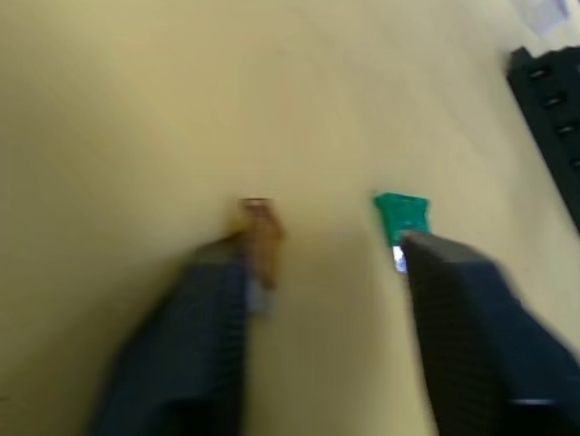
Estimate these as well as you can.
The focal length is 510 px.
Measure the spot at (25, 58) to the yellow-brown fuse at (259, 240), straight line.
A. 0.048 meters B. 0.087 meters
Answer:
A
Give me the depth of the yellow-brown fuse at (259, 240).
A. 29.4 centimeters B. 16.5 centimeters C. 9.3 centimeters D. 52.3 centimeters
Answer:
C
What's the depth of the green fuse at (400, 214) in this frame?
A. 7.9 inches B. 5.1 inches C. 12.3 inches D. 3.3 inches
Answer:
B
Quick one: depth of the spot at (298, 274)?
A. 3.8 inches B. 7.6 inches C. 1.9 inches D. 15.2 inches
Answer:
A
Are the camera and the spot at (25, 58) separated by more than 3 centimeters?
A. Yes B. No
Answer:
A
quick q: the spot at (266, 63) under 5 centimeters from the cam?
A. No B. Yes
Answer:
A
